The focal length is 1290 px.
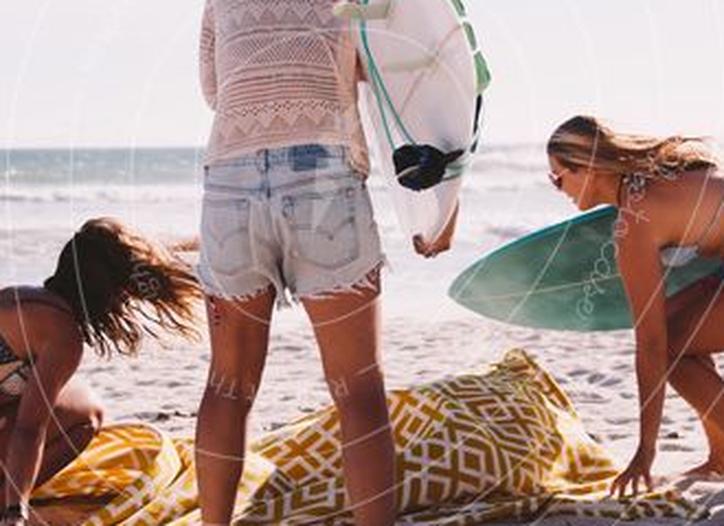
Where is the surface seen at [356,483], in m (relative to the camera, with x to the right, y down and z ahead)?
(-0.02, 0.62, 3.65)

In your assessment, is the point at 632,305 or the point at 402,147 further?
the point at 632,305

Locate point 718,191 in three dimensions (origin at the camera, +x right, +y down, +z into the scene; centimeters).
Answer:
(130, -26, 474)

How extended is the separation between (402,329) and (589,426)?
4.39m

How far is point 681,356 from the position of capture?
4744 millimetres

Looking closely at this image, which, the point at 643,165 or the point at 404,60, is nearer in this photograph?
the point at 404,60

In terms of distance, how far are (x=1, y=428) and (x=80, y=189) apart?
23550 millimetres

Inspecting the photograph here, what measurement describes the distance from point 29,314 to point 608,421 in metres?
3.12

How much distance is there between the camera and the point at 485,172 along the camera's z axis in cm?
2743

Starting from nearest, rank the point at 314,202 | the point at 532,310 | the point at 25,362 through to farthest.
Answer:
the point at 314,202
the point at 25,362
the point at 532,310

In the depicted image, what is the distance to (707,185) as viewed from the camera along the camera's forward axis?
15.4 feet

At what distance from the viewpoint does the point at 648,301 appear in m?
4.46

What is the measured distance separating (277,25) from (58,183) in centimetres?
2508

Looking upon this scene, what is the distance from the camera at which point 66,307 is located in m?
4.15

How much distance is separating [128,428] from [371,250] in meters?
1.66

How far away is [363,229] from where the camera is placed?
11.7 ft

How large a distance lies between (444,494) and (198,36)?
1742 mm

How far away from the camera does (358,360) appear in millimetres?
3622

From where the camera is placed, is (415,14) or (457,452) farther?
(457,452)

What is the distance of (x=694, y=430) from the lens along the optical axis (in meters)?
5.91

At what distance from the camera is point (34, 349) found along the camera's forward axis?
13.5ft

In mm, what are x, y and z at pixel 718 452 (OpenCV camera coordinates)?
(1339, 711, 4902)

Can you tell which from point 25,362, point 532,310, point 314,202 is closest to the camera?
point 314,202
